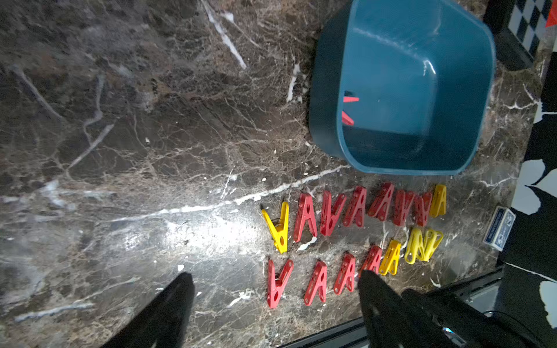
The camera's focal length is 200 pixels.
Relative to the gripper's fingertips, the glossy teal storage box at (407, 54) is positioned 18.4 cm to the right, 9.8 cm up and 24.3 cm forward.
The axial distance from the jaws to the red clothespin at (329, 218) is 13.2 cm.
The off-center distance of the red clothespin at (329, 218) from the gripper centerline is 7.1 cm to the right.
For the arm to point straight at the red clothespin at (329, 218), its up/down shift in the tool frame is 7.6 cm down.
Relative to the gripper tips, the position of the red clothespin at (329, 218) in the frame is higher.
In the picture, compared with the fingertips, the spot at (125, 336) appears lower.
